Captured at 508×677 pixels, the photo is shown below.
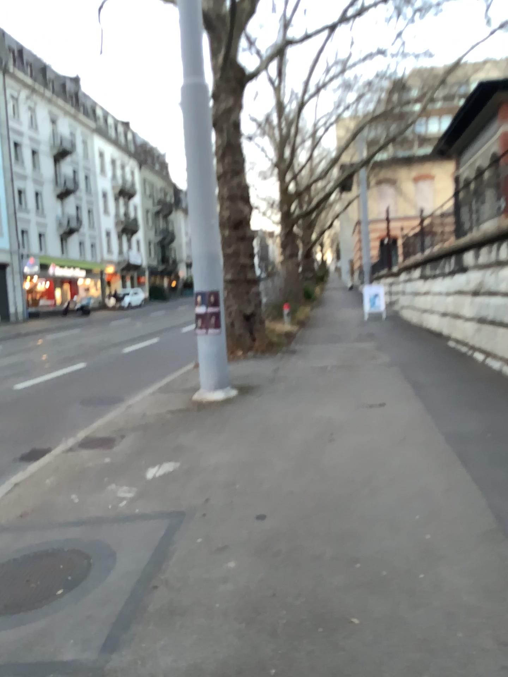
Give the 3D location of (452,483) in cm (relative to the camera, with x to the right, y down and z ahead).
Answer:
(142, 109, 396)

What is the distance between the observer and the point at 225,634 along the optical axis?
251cm

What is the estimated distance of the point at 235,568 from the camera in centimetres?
309

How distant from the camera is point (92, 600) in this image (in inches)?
115

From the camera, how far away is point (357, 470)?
4395 millimetres

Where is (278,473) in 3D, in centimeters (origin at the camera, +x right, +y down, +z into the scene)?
(20, 115, 451)

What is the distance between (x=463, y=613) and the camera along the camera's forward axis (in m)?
2.52

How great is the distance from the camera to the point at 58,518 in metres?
4.02

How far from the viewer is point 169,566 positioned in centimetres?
320

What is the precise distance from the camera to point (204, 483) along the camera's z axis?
4.43 m

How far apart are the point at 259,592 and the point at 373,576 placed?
0.59 m

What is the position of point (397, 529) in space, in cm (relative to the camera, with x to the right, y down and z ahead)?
(87, 120, 338)

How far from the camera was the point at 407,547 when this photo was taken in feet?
10.3

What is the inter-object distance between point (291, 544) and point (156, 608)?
2.91 ft
